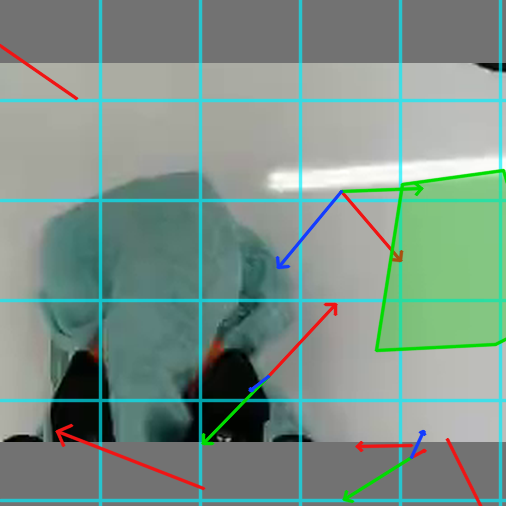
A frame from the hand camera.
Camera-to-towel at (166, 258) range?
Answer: ~13.1 cm
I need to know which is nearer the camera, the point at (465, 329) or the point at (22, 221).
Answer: the point at (22, 221)
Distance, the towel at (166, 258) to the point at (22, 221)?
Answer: ~16.3 cm
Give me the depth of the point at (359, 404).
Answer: ~26.5 cm
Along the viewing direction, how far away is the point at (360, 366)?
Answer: ~27.1 cm
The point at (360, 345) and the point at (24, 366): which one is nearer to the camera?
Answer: the point at (24, 366)
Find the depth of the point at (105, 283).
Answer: ~14.1 cm
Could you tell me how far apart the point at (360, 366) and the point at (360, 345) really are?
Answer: ~1.2 cm
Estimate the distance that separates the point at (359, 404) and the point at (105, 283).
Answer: ~18.2 cm
